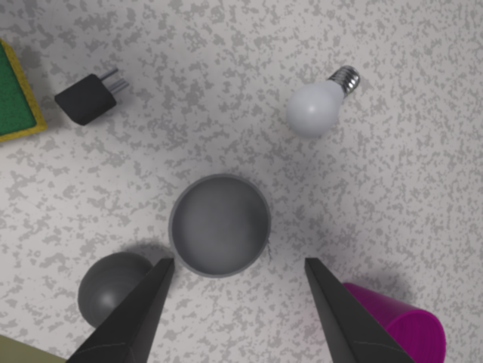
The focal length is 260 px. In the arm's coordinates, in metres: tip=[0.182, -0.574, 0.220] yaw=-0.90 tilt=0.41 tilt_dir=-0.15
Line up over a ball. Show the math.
Ball: at (109, 284)
Where the gripper would land: (199, 215)
Error right in the picture ≈ -0.069 m
Error up in the picture ≈ -0.034 m
Picture right, in the arm's axes = (cos(yaw), sin(yaw)) = (cos(-0.90), sin(-0.90)) = (0.622, -0.783)
Picture up, in the arm's axes = (-sin(yaw), cos(yaw)) = (0.783, 0.622)
Move = error right × picture right + error up × picture up = -0.069 × (0.622, -0.783) + (-0.034) × (0.783, 0.622) = (-0.070, 0.033) m
Goal = tip + move = (0.182, -0.574) + (-0.070, 0.033) = (0.112, -0.541) m
Length of the move = √((-0.070)² + 0.033²) = 0.077 m
Lined up already (within 0.02 m)? 0.077 ≥ 0.02, so no
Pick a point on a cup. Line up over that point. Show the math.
Cup: at (407, 330)
Where the gripper would land: (199, 215)
Error right in the picture ≈ 0.202 m
Error up in the picture ≈ -0.122 m
Picture right, in the arm's axes = (cos(yaw), sin(yaw)) = (cos(-0.90), sin(-0.90)) = (0.622, -0.783)
Picture up, in the arm's axes = (-sin(yaw), cos(yaw)) = (0.783, 0.622)
Move = error right × picture right + error up × picture up = 0.202 × (0.622, -0.783) + (-0.122) × (0.783, 0.622) = (0.030, -0.234) m
Goal = tip + move = (0.182, -0.574) + (0.030, -0.234) = (0.212, -0.808) m
Length of the move = √(0.030² + (-0.234)²) = 0.236 m
Lined up already (within 0.02 m)? 0.236 ≥ 0.02, so no
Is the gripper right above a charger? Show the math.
Charger: at (90, 97)
Where the gripper would land: (199, 215)
Error right in the picture ≈ -0.082 m
Error up in the picture ≈ 0.094 m
Picture right, in the arm's axes = (cos(yaw), sin(yaw)) = (cos(-0.90), sin(-0.90)) = (0.622, -0.783)
Picture up, in the arm's axes = (-sin(yaw), cos(yaw)) = (0.783, 0.622)
Move = error right × picture right + error up × picture up = -0.082 × (0.622, -0.783) + 0.094 × (0.783, 0.622) = (0.023, 0.123) m
Goal = tip + move = (0.182, -0.574) + (0.023, 0.123) = (0.205, -0.451) m
Length of the move = √(0.023² + 0.123²) = 0.125 m
Lined up (within 0.02 m)? 0.125 ≥ 0.02, so no
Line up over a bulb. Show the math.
Bulb: at (320, 103)
Where the gripper would land: (199, 215)
Error right in the picture ≈ 0.098 m
Error up in the picture ≈ 0.099 m
Picture right, in the arm's axes = (cos(yaw), sin(yaw)) = (cos(-0.90), sin(-0.90)) = (0.622, -0.783)
Picture up, in the arm's axes = (-sin(yaw), cos(yaw)) = (0.783, 0.622)
Move = error right × picture right + error up × picture up = 0.098 × (0.622, -0.783) + 0.099 × (0.783, 0.622) = (0.138, -0.015) m
Goal = tip + move = (0.182, -0.574) + (0.138, -0.015) = (0.320, -0.589) m
Length of the move = √(0.138² + (-0.015)²) = 0.139 m
Lined up already (within 0.02 m)? 0.139 ≥ 0.02, so no
